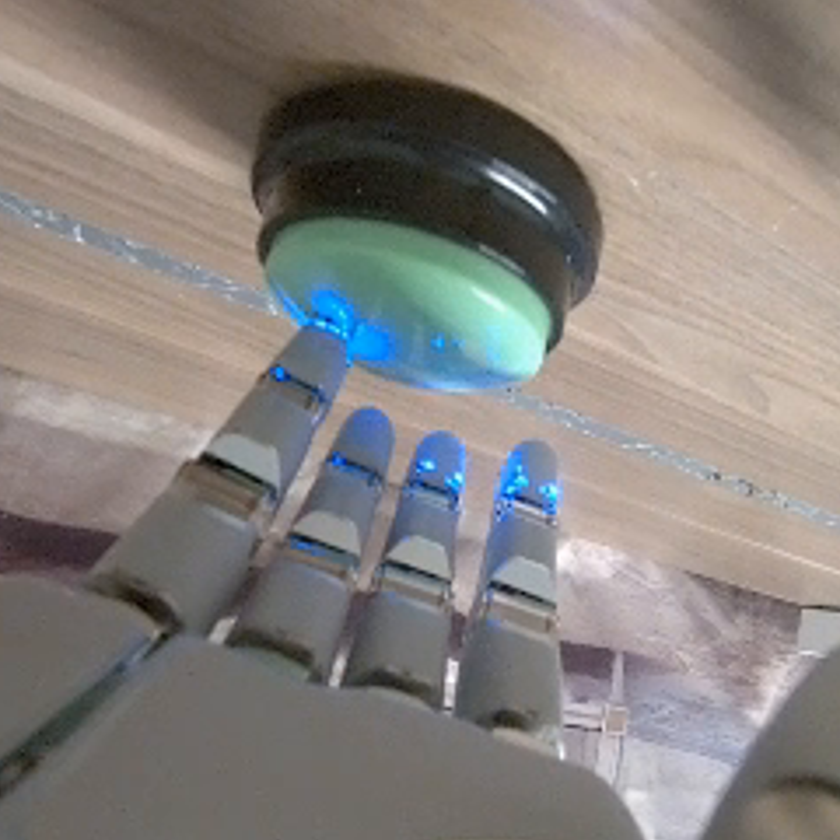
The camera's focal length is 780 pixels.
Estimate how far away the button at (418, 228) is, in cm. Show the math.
Physical size ≈ 7.3 cm
Edge pixels: (256, 148), (575, 307)
Size in pixels = √((575 − 256)² + (307 − 148)²) = 356 px
Distance from the camera = focal length × physical size / size in pixels = 780 × 7.3 / 356 = 16.0 cm
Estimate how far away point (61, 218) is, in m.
0.25
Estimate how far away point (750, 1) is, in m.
0.12
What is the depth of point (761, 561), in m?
0.63
